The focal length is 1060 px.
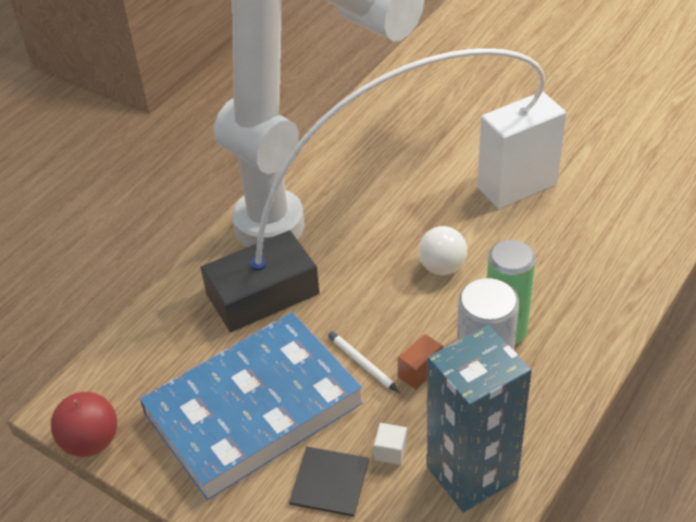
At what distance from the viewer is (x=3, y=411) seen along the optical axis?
2.02 metres

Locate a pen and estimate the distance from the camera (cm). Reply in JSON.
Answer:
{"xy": [362, 361], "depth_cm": 125.1}

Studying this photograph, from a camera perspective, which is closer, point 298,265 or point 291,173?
point 298,265

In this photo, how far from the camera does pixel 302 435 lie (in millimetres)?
1184

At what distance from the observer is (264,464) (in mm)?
1169

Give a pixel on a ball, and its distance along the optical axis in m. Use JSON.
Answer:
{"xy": [443, 250], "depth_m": 1.309}

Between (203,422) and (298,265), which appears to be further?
(298,265)

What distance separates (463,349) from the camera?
1020mm

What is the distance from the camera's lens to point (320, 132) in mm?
1563

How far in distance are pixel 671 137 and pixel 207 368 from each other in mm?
753

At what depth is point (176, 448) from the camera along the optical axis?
3.779ft

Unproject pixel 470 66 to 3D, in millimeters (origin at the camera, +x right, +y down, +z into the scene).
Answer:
(191, -304, 1655)

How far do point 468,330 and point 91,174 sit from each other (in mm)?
1546

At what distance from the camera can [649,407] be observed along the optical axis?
1961 mm

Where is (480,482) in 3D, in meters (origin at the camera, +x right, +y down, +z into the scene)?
(0.136, 0.228, 1.091)

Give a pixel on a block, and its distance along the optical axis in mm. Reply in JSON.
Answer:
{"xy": [390, 444], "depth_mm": 1144}

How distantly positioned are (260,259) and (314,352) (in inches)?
5.60

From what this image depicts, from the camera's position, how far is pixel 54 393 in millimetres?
1252

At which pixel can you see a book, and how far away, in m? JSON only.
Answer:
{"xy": [250, 404], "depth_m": 1.188}

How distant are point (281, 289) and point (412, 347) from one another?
185 mm

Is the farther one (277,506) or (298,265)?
(298,265)
